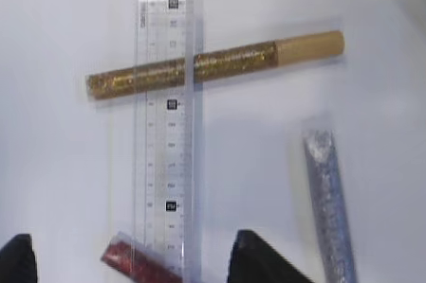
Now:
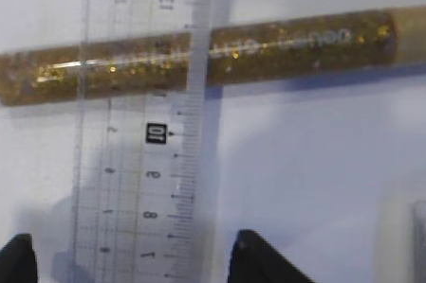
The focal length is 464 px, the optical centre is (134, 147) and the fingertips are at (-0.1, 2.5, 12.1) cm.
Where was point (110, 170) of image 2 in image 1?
[150, 130]
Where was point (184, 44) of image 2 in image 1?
[182, 62]
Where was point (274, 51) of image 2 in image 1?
[224, 62]
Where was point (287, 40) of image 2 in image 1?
[229, 57]
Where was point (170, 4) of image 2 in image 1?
[174, 44]
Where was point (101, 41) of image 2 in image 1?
[144, 64]
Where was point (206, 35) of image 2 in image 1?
[192, 58]
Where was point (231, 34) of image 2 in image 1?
[204, 56]
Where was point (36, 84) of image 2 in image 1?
[112, 88]
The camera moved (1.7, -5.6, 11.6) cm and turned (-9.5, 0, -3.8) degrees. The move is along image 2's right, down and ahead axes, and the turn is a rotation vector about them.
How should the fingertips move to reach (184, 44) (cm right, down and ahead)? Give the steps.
In image 1: (182, 62)
Lens distortion: small
Without the rotation = (182, 62) rotated by (9.5, 0, 3.8) degrees = (193, -17)
Disparity in y = -17 - 44 = -61 px
Pixels from centre = -17 - 147 = -164 px
Depth = (focal length * move down - pixels from centre * move ahead) / disparity = (464 * (-5.6) - (-164) * 11.6) / (-61) = (-2598.4 - (-1902.4)) / (-61) = -696 / (-61) = 11.4 cm
Right of the camera = (x - centre x) * depth / focal length = (184 - 134) * 11.4 / 464 = 1.2 cm
Down from the camera = (y - centre y) * depth / focal length = (44 - 147) * 11.4 / 464 = -2.5 cm
Offset = (right, down, depth) - fingertips = (1.2, -2.5, 11.4) - (-0.1, 2.5, 12.1) = (1.3, -5.0, -0.7) cm
If I closed now, would that point be between the fingertips? no
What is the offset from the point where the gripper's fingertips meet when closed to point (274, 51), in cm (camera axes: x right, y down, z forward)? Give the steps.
In image 1: (224, 62)
Lens distortion: small
Without the rotation = (224, 62) rotated by (9.5, 0, 3.8) degrees = (236, -14)
Disparity in y = -14 - 51 = -65 px
Pixels from centre = -14 - 147 = -161 px
Depth = (focal length * move down - pixels from centre * move ahead) / disparity = (464 * (-5.6) - (-161) * 11.6) / (-65) = (-2598.4 - (-1867.6)) / (-65) = -730.8 / (-65) = 11.2 cm
Right of the camera = (x - centre x) * depth / focal length = (274 - 134) * 11.2 / 464 = 3.4 cm
Down from the camera = (y - centre y) * depth / focal length = (51 - 147) * 11.2 / 464 = -2.3 cm
Offset = (right, down, depth) - fingertips = (3.4, -2.3, 11.2) - (-0.1, 2.5, 12.1) = (3.5, -4.8, -0.9) cm
If I closed now, would that point be between the fingertips? no
